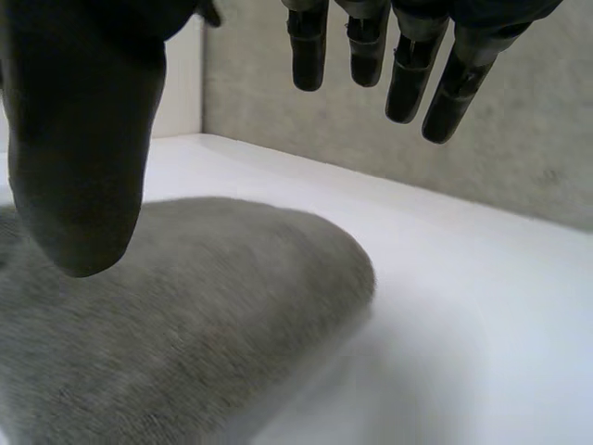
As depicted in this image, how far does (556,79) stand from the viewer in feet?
1.715

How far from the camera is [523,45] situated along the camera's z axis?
1.754 ft

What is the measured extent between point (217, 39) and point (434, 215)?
0.662 m

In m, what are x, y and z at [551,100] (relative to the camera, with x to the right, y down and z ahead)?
(0.381, -0.175, 0.533)

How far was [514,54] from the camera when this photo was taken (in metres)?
0.543

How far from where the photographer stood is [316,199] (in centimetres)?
57.3

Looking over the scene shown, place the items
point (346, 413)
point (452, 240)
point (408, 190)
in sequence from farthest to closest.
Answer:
point (408, 190)
point (452, 240)
point (346, 413)

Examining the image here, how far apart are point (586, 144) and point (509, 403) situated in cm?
45.4

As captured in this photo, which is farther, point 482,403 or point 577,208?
point 577,208

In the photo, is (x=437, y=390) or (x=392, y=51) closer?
(x=437, y=390)

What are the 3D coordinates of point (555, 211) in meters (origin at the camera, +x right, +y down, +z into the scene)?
(0.409, -0.012, 0.564)

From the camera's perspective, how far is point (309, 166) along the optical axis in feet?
2.471

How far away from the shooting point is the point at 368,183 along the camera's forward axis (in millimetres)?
679

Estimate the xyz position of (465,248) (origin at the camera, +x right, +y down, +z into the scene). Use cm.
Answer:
(21.9, 3.7, 46.2)

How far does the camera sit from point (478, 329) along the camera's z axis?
1.047ft

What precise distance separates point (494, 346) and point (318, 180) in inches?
16.79

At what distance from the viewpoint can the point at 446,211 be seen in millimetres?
577

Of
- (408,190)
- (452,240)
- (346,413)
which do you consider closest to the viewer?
(346,413)

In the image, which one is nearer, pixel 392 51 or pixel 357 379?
pixel 357 379

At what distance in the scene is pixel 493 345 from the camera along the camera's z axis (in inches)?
11.89

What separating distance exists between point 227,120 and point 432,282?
2.272ft

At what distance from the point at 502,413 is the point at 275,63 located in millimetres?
745

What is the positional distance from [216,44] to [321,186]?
0.497 m
